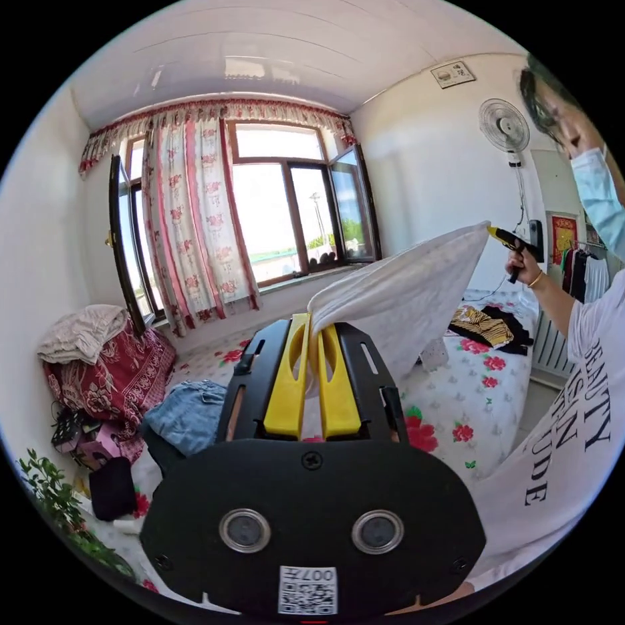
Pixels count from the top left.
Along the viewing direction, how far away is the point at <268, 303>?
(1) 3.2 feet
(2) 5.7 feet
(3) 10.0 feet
2
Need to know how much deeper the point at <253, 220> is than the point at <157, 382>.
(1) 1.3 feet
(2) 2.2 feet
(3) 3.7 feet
2
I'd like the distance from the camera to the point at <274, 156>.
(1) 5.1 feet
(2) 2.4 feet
1
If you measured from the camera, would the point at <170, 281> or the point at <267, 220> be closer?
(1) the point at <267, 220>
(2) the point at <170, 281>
2
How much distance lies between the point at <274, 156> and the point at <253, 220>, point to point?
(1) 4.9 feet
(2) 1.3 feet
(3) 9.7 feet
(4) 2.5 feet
4
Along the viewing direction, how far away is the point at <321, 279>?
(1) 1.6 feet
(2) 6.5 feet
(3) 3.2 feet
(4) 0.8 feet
2
